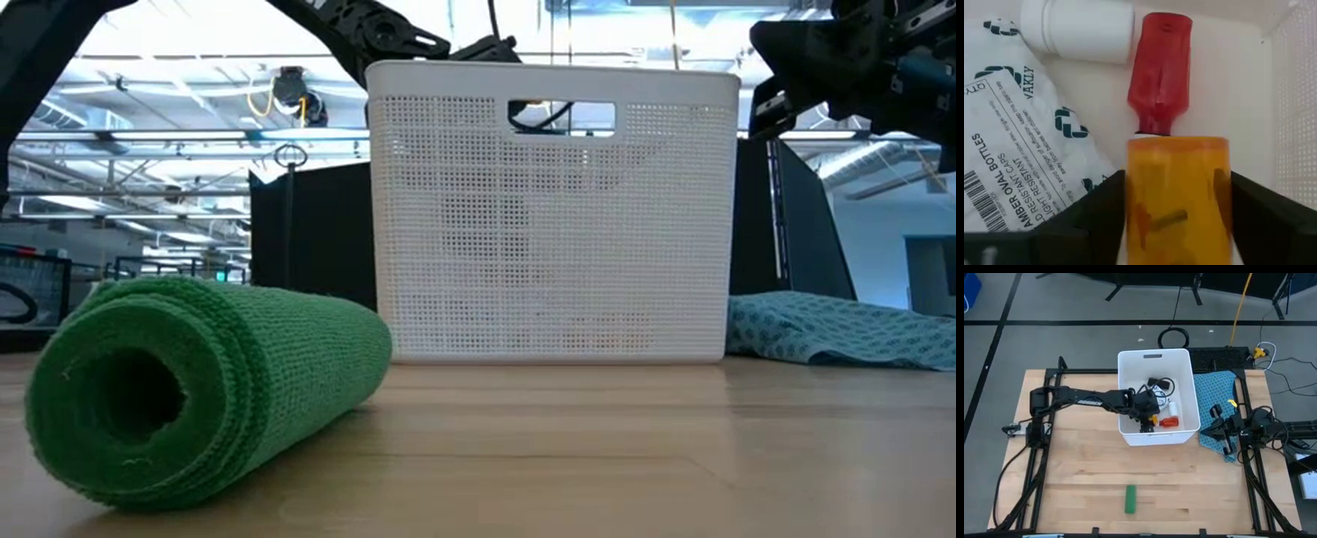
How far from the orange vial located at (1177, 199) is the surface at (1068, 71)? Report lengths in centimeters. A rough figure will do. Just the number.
13
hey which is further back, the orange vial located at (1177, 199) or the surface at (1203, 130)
surface at (1203, 130)
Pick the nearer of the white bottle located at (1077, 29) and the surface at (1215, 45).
white bottle located at (1077, 29)
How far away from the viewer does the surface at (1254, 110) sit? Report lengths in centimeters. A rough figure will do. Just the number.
17
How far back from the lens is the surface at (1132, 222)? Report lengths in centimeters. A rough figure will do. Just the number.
9
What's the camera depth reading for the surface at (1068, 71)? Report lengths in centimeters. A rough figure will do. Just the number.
18
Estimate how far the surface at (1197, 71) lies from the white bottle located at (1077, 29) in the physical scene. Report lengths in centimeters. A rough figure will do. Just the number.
9
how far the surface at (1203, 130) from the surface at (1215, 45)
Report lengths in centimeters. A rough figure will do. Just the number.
7
